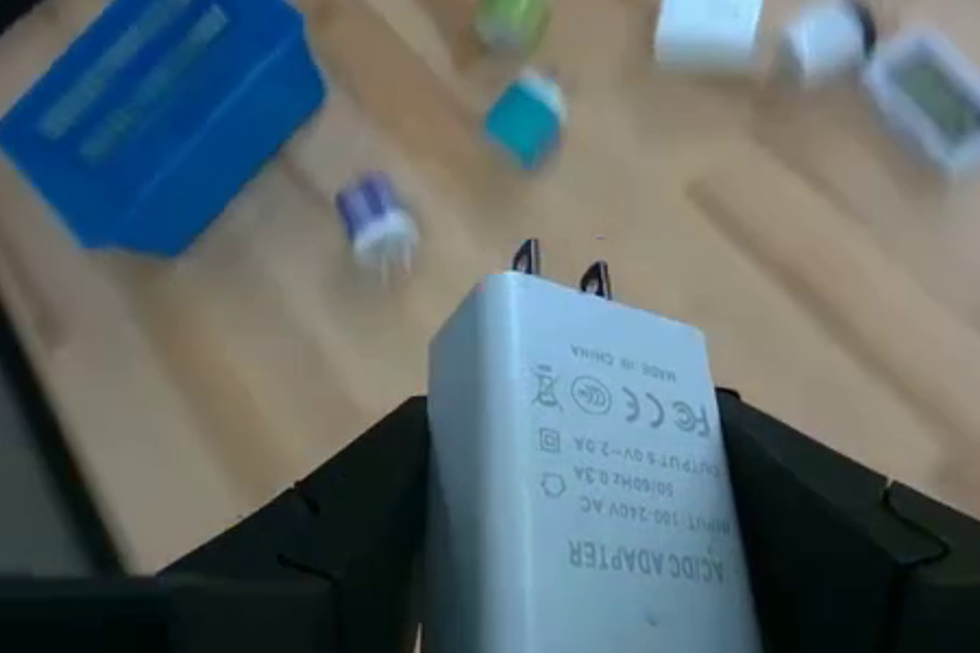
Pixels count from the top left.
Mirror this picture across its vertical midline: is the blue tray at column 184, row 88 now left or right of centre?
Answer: right
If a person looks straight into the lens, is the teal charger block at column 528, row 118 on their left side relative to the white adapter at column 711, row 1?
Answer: no
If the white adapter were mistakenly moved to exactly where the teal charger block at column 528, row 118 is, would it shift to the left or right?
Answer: left
